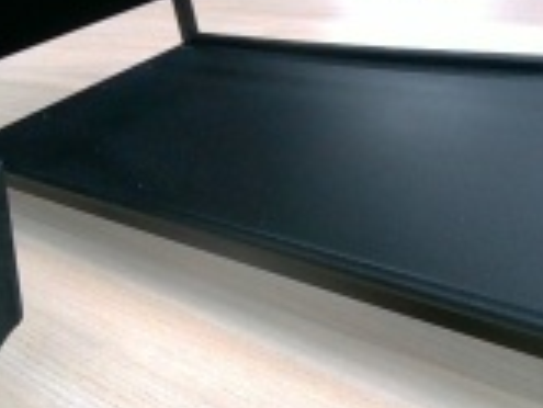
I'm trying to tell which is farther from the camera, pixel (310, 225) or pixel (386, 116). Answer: pixel (386, 116)
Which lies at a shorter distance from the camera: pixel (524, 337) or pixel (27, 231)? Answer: pixel (524, 337)
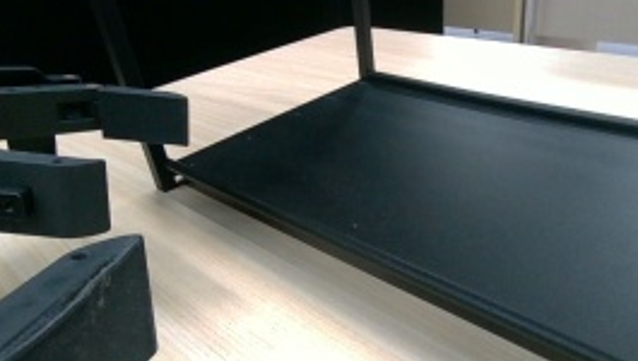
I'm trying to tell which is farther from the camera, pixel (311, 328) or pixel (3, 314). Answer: pixel (311, 328)
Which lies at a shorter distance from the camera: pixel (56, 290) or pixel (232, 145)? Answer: pixel (56, 290)
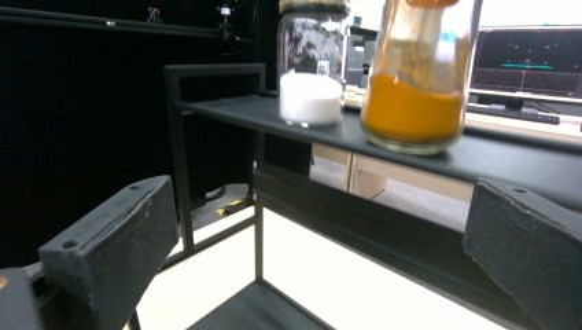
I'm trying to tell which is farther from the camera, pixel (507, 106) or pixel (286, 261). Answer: pixel (507, 106)
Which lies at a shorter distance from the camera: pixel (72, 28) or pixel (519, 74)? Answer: pixel (72, 28)
